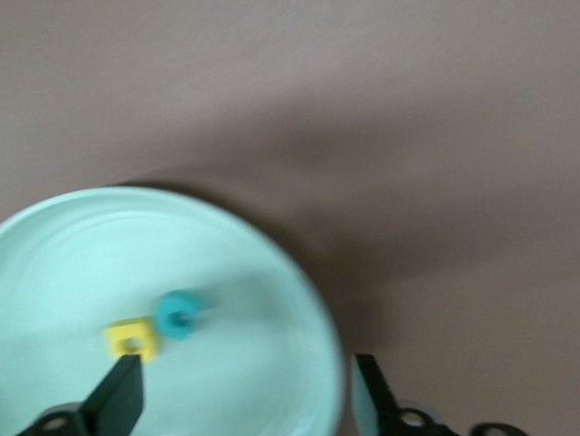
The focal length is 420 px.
<question>Locate the yellow letter with one point.</question>
<answer>(132, 338)</answer>
<question>How far is the blurred teal letter from where the picture was taken in cm? Write numbers in words.</question>
<answer>twenty-one centimetres</answer>
<question>Please report the distance between the lens and the green plate at (25, 271). Report lengths in cm. Write numbers in words.</question>
<answer>twenty centimetres</answer>
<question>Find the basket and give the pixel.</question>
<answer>not found</answer>
